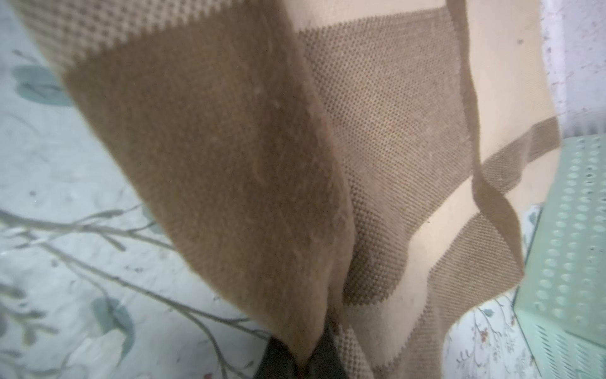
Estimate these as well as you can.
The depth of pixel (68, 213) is 63 mm.
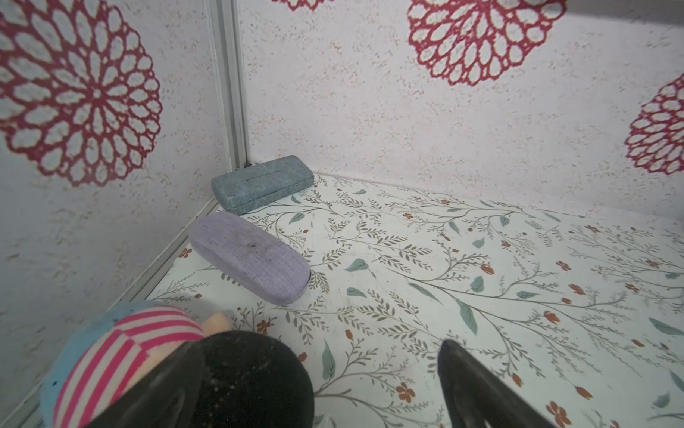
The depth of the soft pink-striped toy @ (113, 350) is 148 mm.
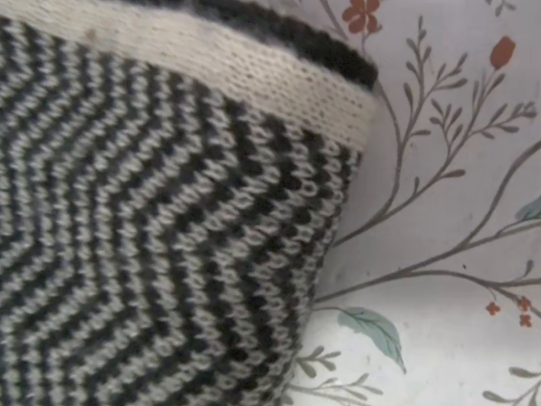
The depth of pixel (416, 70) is 143 mm.
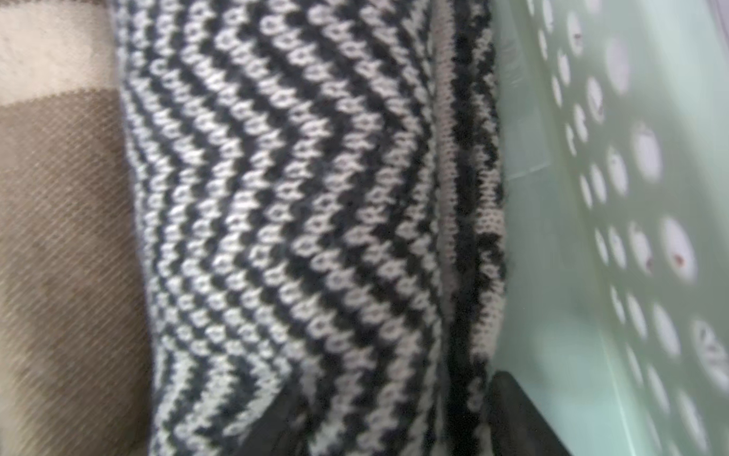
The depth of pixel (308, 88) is 79 mm.
